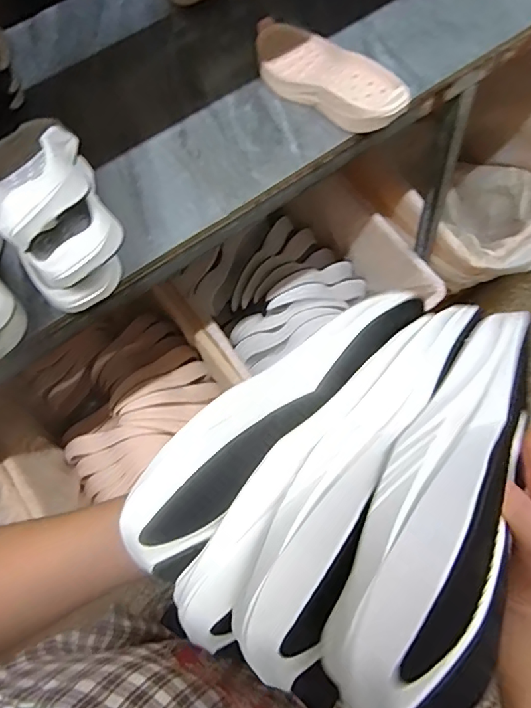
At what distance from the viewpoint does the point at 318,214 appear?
4.124 ft

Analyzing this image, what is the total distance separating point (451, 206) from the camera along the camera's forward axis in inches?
53.68

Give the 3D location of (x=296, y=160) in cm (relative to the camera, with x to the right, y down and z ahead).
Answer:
(3.9, -24.7, 61.1)

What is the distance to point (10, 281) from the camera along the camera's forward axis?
577 millimetres

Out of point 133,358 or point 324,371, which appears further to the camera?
point 133,358

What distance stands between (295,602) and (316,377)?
142 millimetres

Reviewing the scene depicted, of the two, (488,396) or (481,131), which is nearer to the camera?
(488,396)

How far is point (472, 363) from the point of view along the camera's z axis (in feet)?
0.882

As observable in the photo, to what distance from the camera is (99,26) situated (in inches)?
31.95

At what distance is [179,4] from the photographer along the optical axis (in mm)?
800

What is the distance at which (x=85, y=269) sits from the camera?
45.2 centimetres

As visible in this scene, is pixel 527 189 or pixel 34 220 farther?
pixel 527 189

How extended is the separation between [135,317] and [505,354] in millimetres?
1161

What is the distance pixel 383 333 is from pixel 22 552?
29.6 centimetres

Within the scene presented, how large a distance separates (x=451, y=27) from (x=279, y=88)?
0.276 meters

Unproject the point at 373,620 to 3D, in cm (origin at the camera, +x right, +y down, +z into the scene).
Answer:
(3.7, 9.3, 16.6)

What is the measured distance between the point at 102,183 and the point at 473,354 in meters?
0.525

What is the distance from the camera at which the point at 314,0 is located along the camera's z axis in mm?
809

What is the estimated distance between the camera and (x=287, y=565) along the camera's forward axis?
0.202 metres

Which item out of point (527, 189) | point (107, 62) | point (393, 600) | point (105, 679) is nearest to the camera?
point (393, 600)

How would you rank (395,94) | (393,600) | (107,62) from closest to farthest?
(393,600), (395,94), (107,62)

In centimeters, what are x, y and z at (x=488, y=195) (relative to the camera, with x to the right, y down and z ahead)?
(62.9, -44.6, 134.8)

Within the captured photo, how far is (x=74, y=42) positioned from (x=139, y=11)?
123mm
